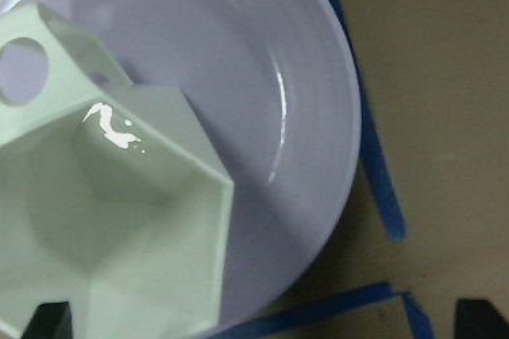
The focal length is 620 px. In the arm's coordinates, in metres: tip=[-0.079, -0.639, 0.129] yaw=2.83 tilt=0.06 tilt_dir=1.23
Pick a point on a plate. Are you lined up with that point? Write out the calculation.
Plate: at (204, 7)
Spot straight below the gripper: (246, 166)
Error right in the image: about -0.018 m
Error up in the image: about 0.072 m
Image right, in the arm's axes = (cos(yaw), sin(yaw)) = (cos(2.83), sin(2.83)) = (-0.952, 0.307)
Image up, in the arm's axes = (-sin(yaw), cos(yaw)) = (-0.307, -0.952)
Move = error right * image right + error up * image up = -0.018 * (-0.952, 0.307) + 0.072 * (-0.307, -0.952) = (-0.005, -0.074) m
Goal = tip + move = (-0.079, -0.639) + (-0.005, -0.074) = (-0.084, -0.713) m
Distance to move = sqrt((-0.005)^2 + (-0.074)^2) = 0.074 m
Lined up (within 0.02 m)? 0.074 >= 0.02, so no
